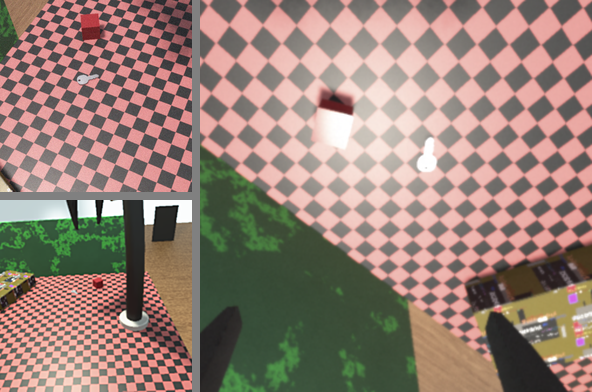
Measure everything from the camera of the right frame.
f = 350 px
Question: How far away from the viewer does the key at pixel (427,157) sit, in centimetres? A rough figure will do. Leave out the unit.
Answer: 37

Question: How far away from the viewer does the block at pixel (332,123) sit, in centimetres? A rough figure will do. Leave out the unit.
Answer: 32

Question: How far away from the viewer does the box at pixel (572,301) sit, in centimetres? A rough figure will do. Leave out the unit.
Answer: 43

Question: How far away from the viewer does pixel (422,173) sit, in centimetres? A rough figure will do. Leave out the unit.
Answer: 39

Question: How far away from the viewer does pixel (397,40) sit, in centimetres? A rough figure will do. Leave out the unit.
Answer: 32

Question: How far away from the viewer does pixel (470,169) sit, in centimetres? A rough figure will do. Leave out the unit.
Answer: 39

